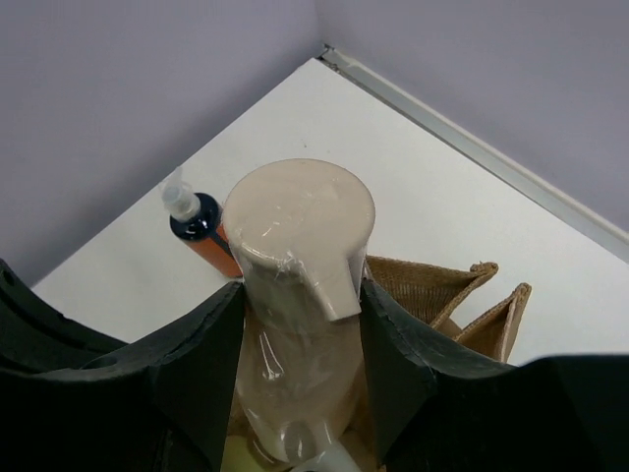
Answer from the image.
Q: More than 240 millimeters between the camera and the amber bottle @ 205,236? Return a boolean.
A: true
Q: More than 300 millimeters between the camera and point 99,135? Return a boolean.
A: true
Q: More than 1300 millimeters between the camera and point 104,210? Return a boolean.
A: false
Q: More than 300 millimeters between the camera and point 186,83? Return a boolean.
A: true
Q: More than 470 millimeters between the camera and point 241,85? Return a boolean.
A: true
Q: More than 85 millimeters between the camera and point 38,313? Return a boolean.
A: true
